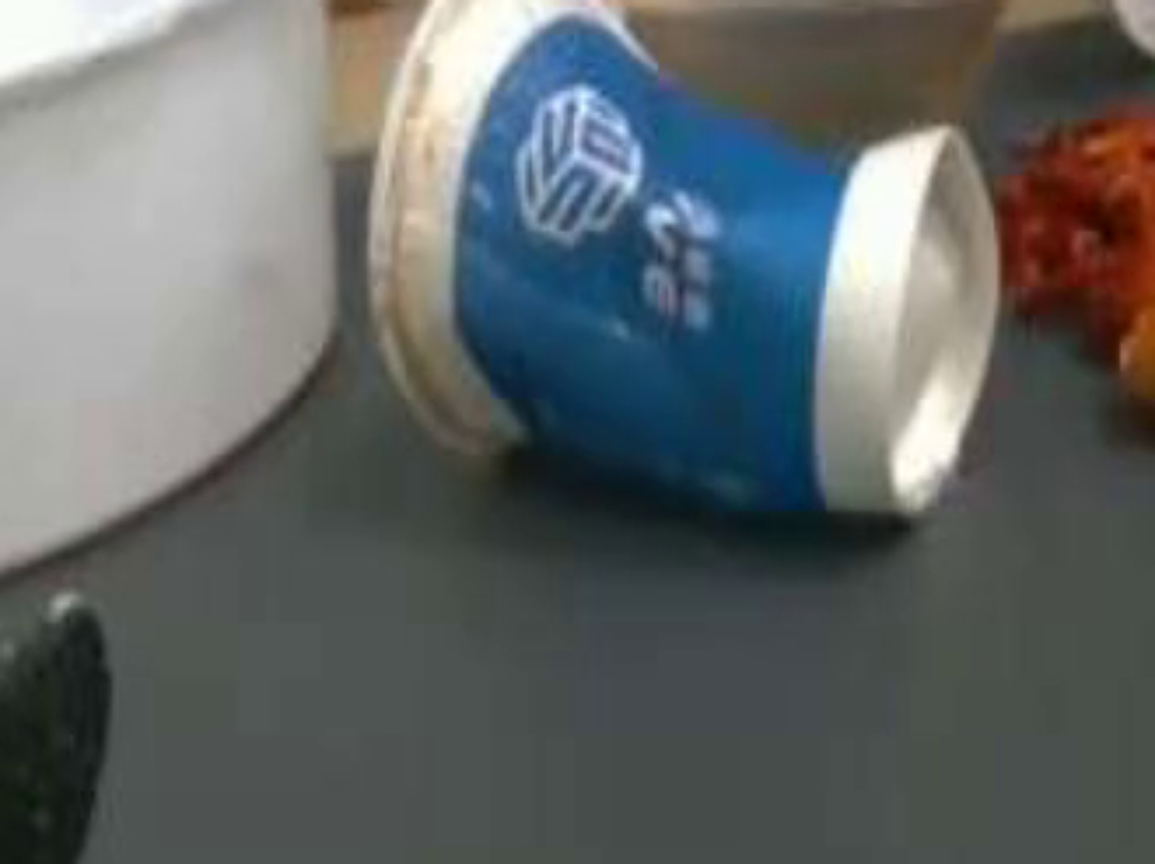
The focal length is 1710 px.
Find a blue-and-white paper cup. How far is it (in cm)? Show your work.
Location: (684, 271)
Edges: (376, 165), (998, 318)
Apparent span = √((998 − 376)² + (318 − 165)²) = 641 px
Real span ≈ 13.1 cm
Distance = focal length × real span / apparent span = 1710 × 13.1 / 641 = 34.9 cm
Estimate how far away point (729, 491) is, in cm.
34.5
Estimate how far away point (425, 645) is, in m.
0.34
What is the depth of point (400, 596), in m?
0.36
